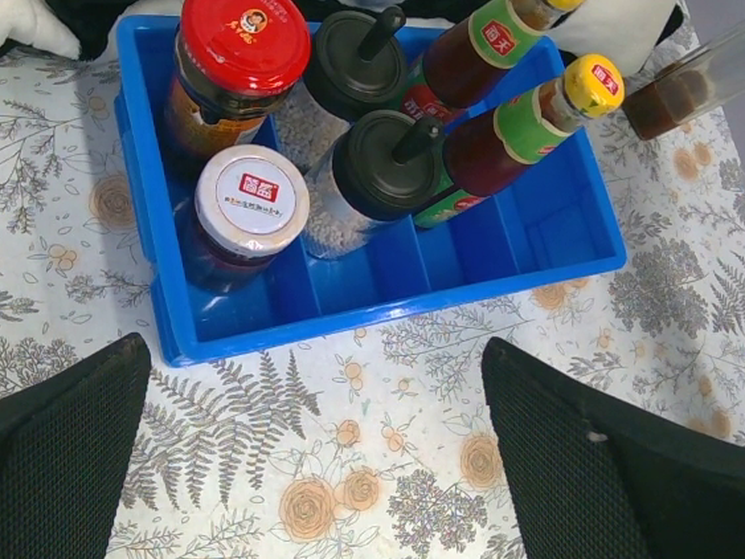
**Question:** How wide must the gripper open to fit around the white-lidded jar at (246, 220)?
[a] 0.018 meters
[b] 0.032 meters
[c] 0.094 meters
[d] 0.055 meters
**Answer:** [d] 0.055 meters

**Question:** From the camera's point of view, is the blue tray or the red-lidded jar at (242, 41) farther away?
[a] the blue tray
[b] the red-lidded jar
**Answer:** [a] the blue tray

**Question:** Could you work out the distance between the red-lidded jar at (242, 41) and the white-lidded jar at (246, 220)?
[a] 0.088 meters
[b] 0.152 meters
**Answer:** [a] 0.088 meters

